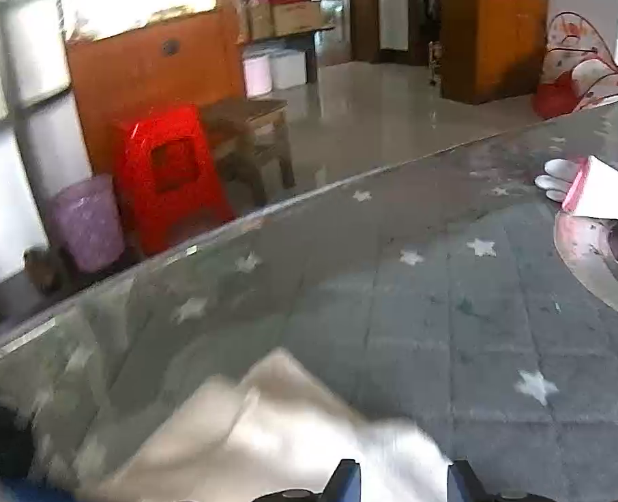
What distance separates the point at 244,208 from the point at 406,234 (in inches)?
68.66

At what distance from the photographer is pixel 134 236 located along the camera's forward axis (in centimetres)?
184.4

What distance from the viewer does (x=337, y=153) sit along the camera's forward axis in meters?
2.560

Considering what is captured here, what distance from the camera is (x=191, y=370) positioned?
0.297 meters

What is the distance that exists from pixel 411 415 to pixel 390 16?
15.553 feet

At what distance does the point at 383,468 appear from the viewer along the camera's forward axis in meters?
0.212

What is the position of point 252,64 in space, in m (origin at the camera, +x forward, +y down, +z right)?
(3.724, -1.444, -0.476)

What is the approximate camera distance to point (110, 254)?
5.628 feet

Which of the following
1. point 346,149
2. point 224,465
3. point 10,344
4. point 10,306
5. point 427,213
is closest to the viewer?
point 224,465

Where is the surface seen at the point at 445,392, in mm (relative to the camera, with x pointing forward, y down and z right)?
(254, 75, 72)

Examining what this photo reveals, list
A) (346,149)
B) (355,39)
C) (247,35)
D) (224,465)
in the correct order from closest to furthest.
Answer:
(224,465) < (346,149) < (247,35) < (355,39)

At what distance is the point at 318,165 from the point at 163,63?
0.919 m

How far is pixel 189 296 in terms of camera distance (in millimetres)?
368

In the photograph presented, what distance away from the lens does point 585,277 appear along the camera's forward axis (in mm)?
330

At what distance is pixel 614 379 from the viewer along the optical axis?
0.242m

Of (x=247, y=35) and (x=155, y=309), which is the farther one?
(x=247, y=35)

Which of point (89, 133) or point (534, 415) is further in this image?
point (89, 133)

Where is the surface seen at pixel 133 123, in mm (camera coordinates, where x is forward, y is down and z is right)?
(1703, -468, -633)

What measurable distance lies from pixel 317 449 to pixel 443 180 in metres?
0.347

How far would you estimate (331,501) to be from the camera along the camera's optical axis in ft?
0.305

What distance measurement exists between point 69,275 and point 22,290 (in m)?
0.197

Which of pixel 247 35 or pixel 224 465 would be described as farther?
pixel 247 35

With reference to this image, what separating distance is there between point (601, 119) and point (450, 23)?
9.220ft
